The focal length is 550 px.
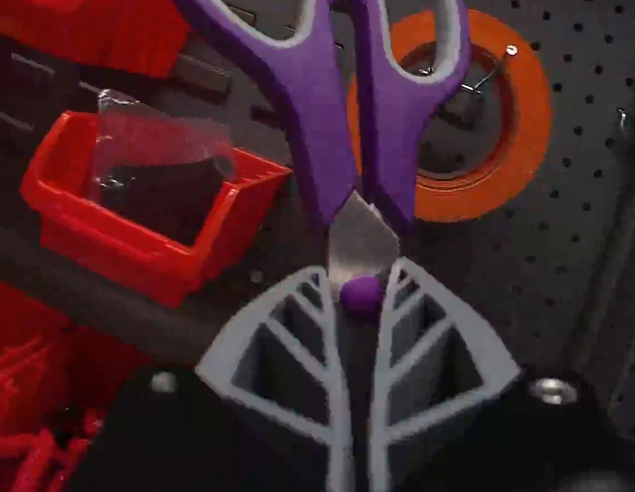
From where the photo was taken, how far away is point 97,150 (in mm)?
291

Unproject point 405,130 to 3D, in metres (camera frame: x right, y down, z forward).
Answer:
(0.020, -0.026, 0.124)

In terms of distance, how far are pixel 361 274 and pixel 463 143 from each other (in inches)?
11.86

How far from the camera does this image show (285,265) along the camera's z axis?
0.427 metres

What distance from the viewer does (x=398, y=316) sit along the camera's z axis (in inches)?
3.95

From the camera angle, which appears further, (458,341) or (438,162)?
(438,162)

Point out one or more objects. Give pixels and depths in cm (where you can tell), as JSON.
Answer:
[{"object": "pegboard", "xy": [603, 10], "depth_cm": 36.5}, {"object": "scissors", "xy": [332, 70]}, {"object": "orange tape roll", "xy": [494, 189], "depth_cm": 29.0}]

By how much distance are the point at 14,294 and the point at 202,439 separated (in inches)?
15.93

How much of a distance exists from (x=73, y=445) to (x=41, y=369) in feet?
0.202

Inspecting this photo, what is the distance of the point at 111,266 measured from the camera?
11.20 inches

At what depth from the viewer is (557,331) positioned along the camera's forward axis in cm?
40.4

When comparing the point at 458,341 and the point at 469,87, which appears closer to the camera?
the point at 458,341

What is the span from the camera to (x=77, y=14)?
0.857ft

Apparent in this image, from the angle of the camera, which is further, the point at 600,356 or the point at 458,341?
the point at 600,356

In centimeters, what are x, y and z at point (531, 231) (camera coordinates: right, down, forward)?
(15.8, -0.7, 39.7)

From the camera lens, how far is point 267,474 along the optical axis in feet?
0.225

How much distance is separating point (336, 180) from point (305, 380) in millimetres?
45

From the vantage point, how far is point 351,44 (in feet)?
1.297
